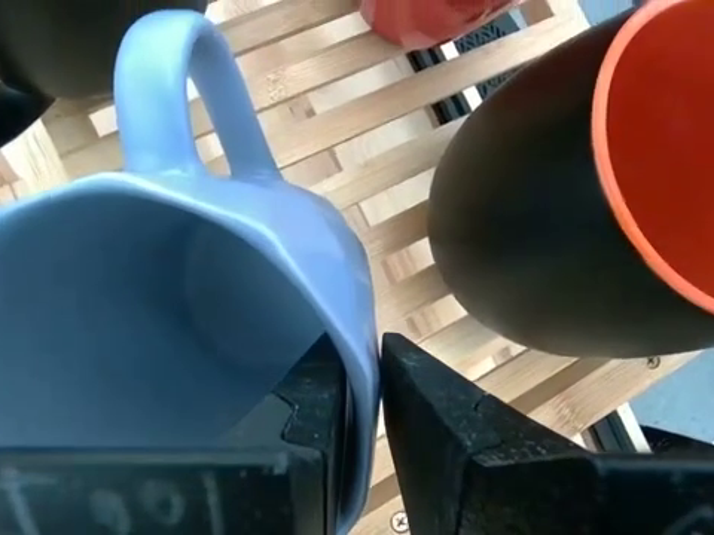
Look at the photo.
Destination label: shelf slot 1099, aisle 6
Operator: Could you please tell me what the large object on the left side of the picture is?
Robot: A light blue mug
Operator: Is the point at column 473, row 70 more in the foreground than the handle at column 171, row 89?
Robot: no
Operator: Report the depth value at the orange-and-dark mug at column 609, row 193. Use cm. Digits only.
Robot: 11.7
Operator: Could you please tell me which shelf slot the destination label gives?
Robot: The label gives shelf slot 1099.
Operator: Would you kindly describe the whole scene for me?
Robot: A dark gripper is closed around the rim of a light blue mug above a slatted wooden surface. A dark cup with an orange inside lies to the right, and a shiny red object is partly visible at the top. Another dark object is cut off at the upper left.
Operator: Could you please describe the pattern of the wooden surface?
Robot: Parallel slats with gaps between them
